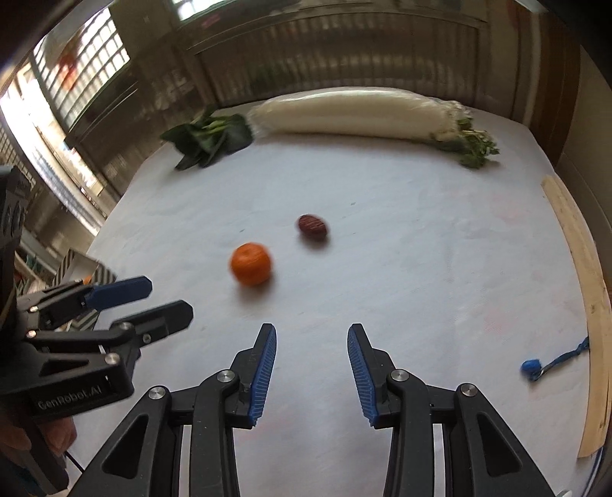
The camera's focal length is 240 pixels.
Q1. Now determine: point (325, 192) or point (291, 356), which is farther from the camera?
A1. Point (325, 192)

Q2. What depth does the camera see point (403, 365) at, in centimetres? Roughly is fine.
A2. 13 cm

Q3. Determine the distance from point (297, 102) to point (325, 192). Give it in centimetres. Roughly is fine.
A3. 15 cm

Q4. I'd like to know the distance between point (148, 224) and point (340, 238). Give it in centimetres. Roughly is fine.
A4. 28 cm

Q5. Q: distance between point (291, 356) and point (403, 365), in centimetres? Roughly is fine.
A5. 7 cm

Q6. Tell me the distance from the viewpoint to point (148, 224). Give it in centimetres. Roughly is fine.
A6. 28 cm

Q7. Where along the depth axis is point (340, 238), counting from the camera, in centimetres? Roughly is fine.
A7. 19 cm

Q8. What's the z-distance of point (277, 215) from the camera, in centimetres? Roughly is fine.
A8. 23 cm

